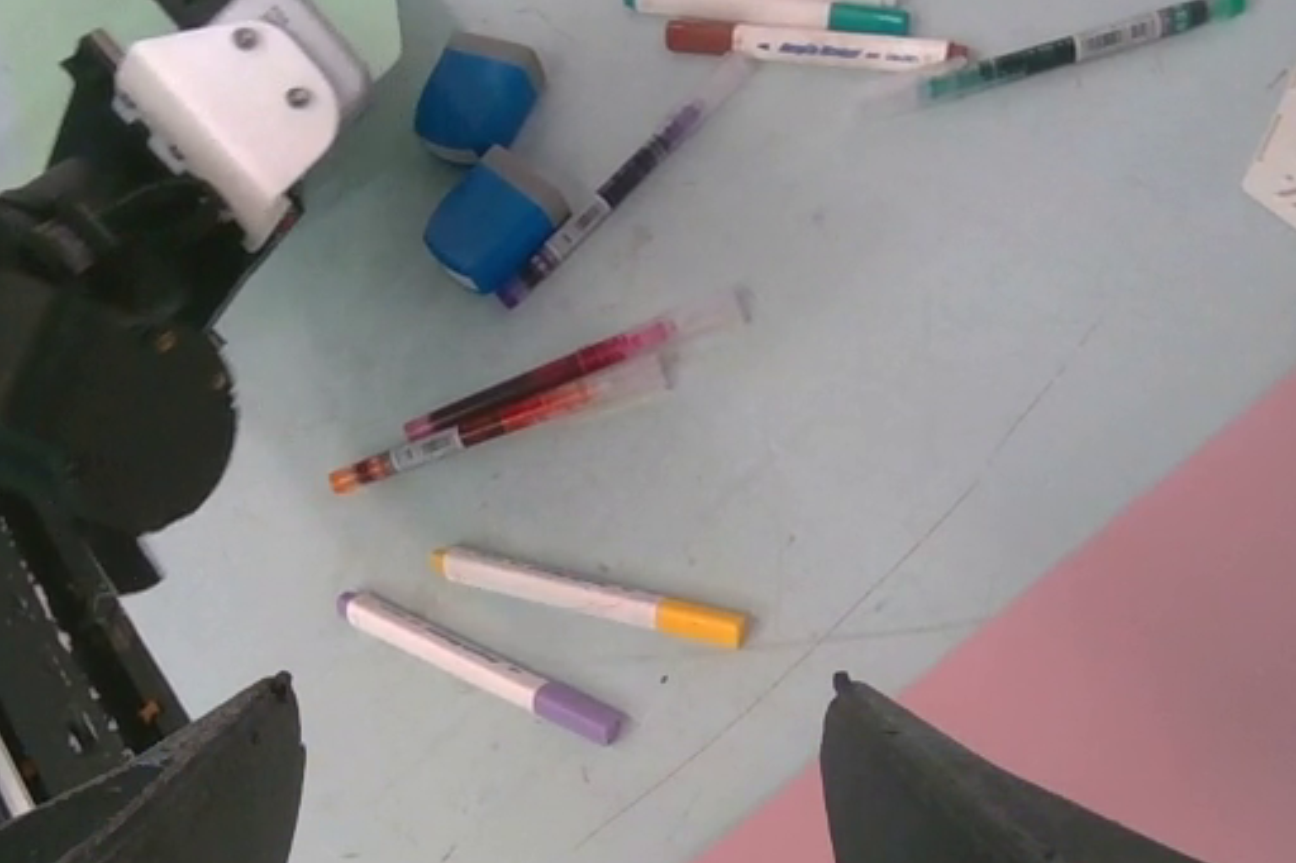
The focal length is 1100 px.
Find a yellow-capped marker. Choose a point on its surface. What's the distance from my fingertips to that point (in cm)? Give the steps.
Where the fingertips would meet: at (559, 701), depth: about 14.9 cm
Yellow-capped marker: at (591, 596), depth: about 39.9 cm
Forward = object depth - fingertip depth = 39.9 - 14.9 = 25.0 cm
Right of the fingertips: about 0.9 cm
Down from the fingertips: about -1.0 cm
Straight-line distance = sqrt(forward^2 + right^2 + down^2) = sqrt(25.0^2 + 0.9^2 + (-1.0)^2) = 25.0 cm
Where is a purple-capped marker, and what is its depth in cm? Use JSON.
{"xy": [484, 666], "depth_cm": 40.3}
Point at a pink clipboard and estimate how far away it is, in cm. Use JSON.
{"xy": [1261, 808], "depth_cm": 32.8}
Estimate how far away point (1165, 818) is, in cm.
33.5
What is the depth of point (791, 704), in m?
0.38
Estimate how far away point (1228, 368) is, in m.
0.37
